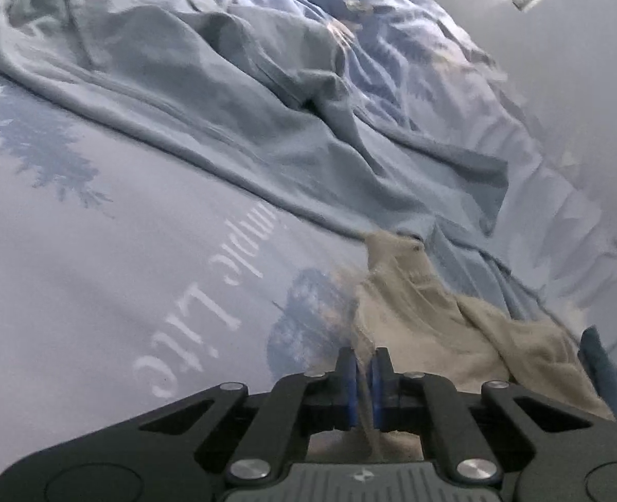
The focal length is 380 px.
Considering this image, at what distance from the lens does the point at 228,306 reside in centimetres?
19.3

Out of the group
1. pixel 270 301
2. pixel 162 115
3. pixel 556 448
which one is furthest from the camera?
pixel 162 115

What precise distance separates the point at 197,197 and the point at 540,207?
83.0 centimetres

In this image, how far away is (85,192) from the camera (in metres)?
0.18

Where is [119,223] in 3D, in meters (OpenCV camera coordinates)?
(-0.097, -0.014, 0.180)

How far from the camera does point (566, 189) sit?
33.58 inches

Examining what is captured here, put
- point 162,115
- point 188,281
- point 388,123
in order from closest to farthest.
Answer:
point 188,281, point 162,115, point 388,123

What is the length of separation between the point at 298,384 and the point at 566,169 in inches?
47.64

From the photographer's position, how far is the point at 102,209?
178mm

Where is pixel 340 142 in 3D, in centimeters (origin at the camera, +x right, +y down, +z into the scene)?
(2.8, -10.0, 34.5)

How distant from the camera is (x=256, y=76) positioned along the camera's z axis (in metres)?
0.32

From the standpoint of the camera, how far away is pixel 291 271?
24.4 centimetres

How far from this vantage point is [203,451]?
68 mm

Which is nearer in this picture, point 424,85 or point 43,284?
point 43,284

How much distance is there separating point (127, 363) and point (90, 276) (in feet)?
0.14

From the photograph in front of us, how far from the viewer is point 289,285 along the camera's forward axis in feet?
0.77

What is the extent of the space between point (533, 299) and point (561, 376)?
453 millimetres

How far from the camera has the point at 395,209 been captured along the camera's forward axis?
0.37m

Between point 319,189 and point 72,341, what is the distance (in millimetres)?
234

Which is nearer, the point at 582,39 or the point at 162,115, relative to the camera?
the point at 162,115

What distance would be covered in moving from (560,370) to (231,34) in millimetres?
393

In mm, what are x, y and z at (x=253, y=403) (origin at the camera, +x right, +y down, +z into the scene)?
(-14, 36, 86)

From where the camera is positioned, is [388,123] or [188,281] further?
[388,123]
